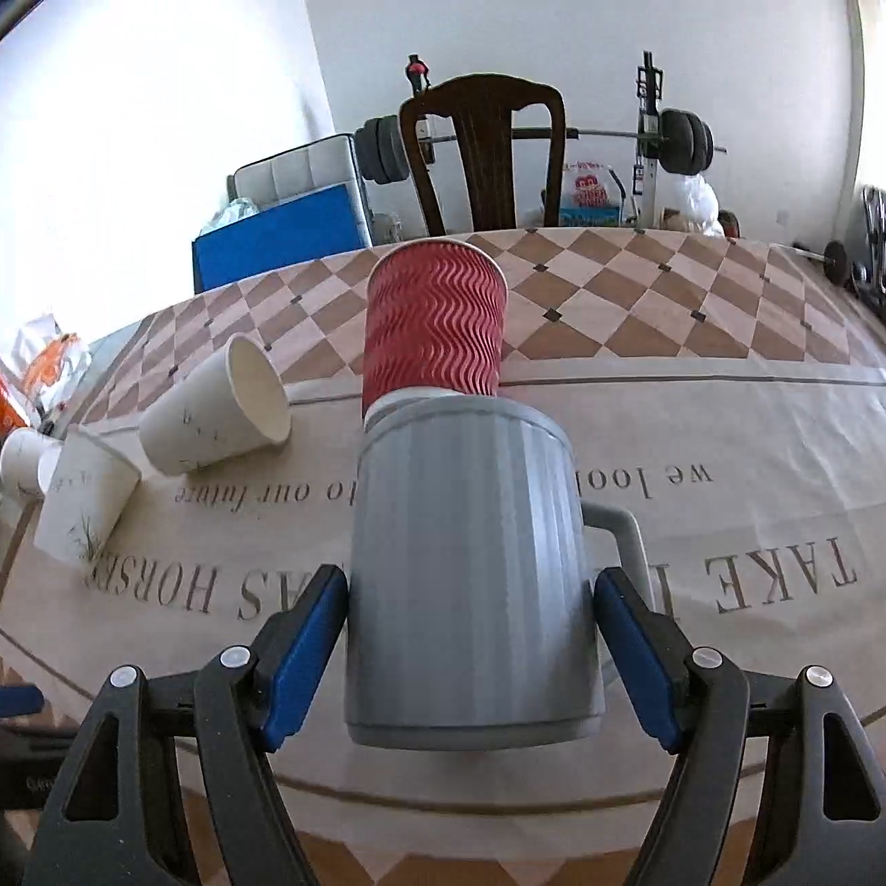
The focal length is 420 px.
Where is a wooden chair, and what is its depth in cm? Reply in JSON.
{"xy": [484, 157], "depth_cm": 88.4}
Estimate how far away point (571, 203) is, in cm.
154.1
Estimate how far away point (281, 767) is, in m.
0.135
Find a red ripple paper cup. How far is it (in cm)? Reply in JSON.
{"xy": [436, 328], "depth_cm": 19.6}
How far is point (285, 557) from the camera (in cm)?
20.3
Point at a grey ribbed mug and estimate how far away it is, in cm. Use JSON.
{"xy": [474, 580], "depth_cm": 9.3}
